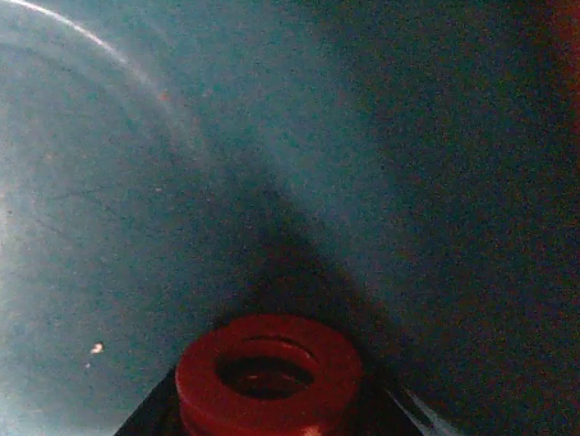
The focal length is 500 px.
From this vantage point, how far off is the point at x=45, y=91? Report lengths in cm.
7.2
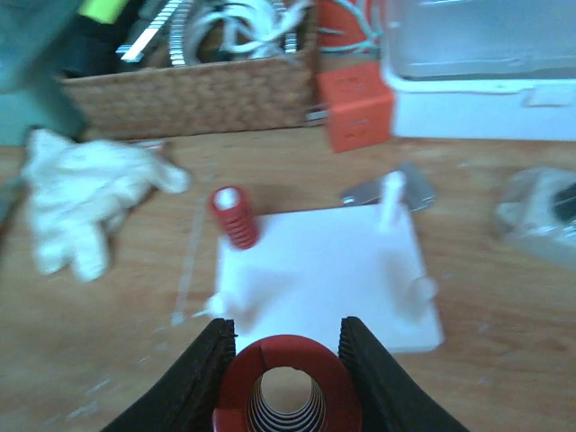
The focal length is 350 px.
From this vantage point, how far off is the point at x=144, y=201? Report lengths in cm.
35.5
